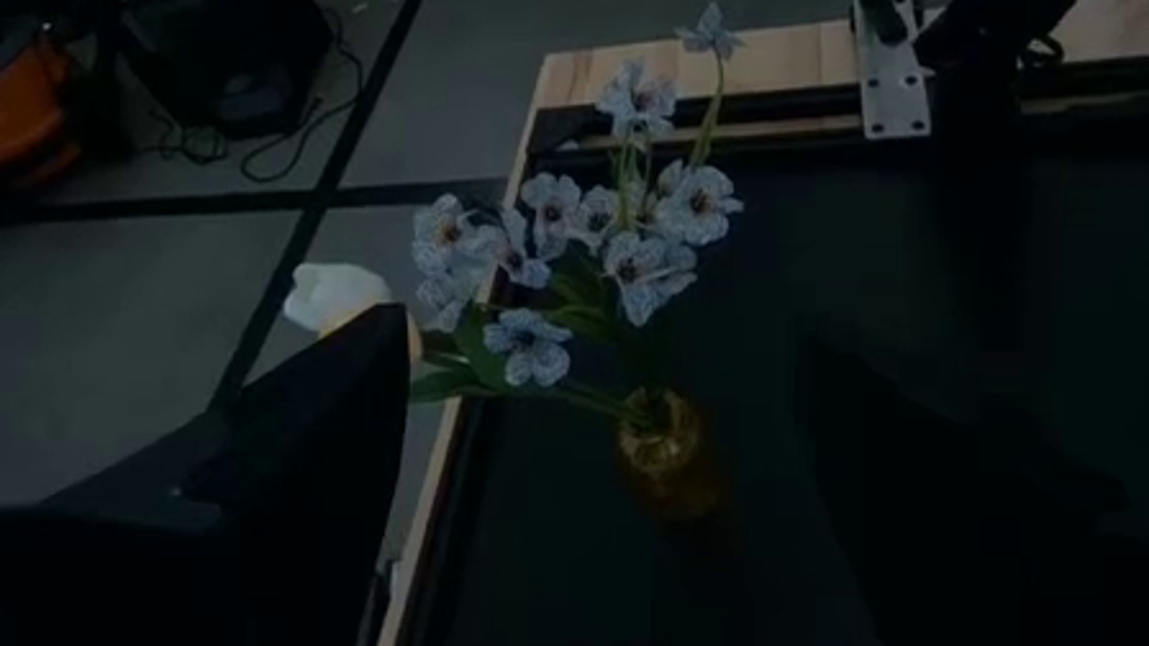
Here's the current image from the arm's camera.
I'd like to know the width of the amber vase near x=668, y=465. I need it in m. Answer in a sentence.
The amber vase near x=668, y=465 is approximately 0.054 m in width.
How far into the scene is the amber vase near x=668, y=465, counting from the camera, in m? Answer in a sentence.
The amber vase near x=668, y=465 sits 0.486 m from the camera.
